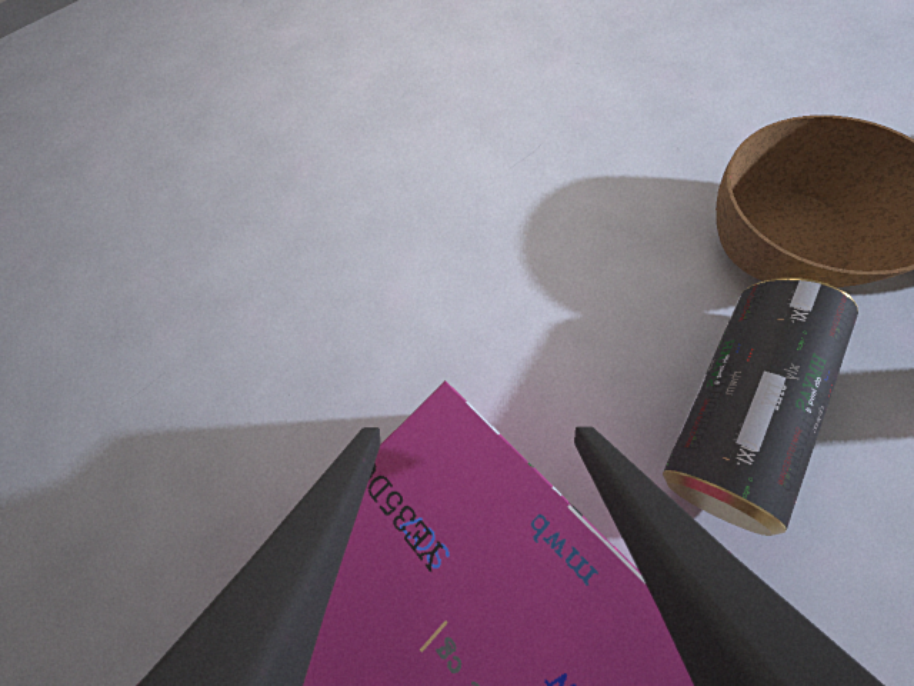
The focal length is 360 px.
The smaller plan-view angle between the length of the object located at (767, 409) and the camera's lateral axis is 58 degrees.
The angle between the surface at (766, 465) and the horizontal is 1 degree.
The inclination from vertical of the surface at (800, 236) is 90 degrees.
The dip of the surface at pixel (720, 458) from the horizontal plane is 35 degrees.
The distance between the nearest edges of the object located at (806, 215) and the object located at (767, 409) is 0.9 centimetres.
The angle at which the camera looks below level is 68 degrees.
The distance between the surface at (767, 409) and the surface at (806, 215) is 18.3 centimetres.
